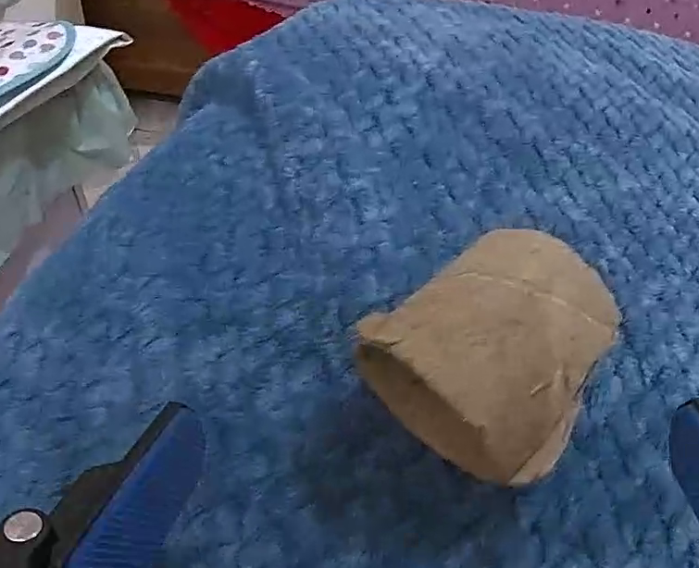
Is the spot at pixel (351,117) nearer to the point the photo was taken from than the spot at pixel (166,446)? Answer yes or no.
no
Is the spot at pixel (160,65) nearer to the point the photo was taken from than the spot at pixel (522,292)? Answer yes or no.
no
Is the spot at pixel (696,551) nearer to the point the photo was taken from than the spot at pixel (640,203)? Answer yes or no.
yes
For this image, determine the depth of the spot at pixel (588,80). Give it in inches.
about 10.5 inches
What is the true 3D distance from the spot at pixel (696,551) to the spot at pixel (166,446)? Give it in inches.
about 5.1 inches
